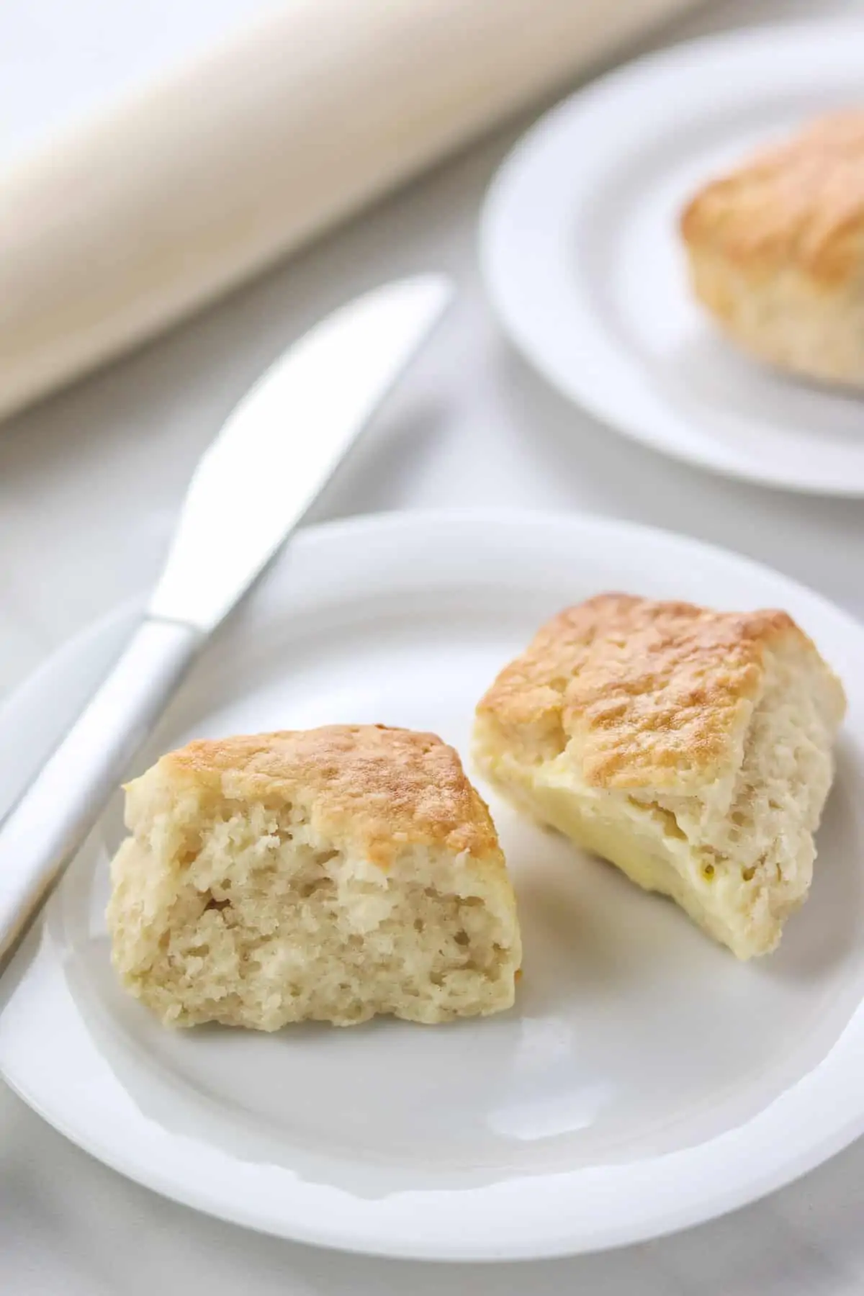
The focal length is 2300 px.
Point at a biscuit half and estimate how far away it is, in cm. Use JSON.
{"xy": [314, 881], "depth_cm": 32.9}
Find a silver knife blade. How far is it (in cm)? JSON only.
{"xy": [289, 446], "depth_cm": 42.2}
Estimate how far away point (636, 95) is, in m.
0.52
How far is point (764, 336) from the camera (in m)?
0.44
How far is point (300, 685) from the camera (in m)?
0.38
